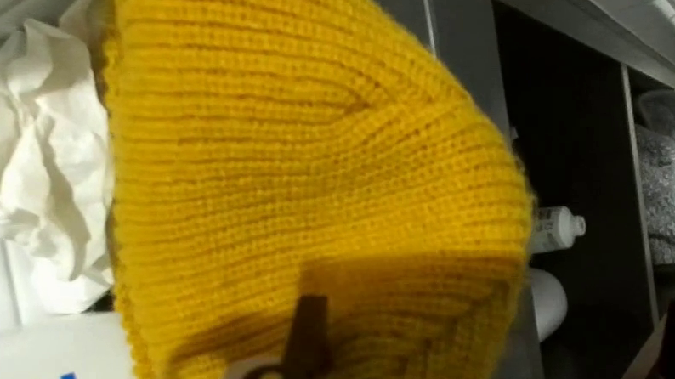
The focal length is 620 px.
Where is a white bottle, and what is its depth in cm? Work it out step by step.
Pixel: (557, 225)
Endpoints: (555, 208), (558, 249)
Apparent span = sqrt((558 - 555)^2 + (249 - 208)^2) = 41 px
Physical span: about 3.0 cm
Depth = focal length * physical span / apparent span = 620 * 3.0 / 41 = 45.4 cm
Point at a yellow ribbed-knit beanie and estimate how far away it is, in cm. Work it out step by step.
Pixel: (319, 174)
Endpoints: (113, 144), (528, 232)
Apparent span = sqrt((528 - 113)^2 + (232 - 144)^2) = 424 px
Physical span: about 12.3 cm
Depth = focal length * physical span / apparent span = 620 * 12.3 / 424 = 18.0 cm
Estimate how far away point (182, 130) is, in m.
0.166
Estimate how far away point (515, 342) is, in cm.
22.6
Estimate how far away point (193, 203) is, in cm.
17.3
